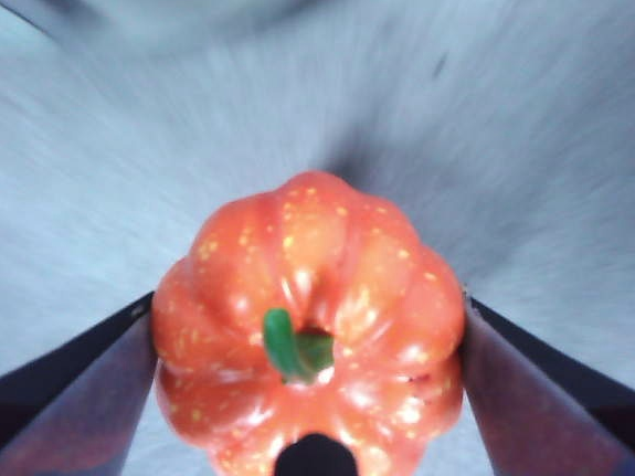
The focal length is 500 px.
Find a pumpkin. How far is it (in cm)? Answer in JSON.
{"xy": [308, 344], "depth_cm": 9.0}
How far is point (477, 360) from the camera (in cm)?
10.0
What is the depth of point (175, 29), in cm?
19.6
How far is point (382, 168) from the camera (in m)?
0.199
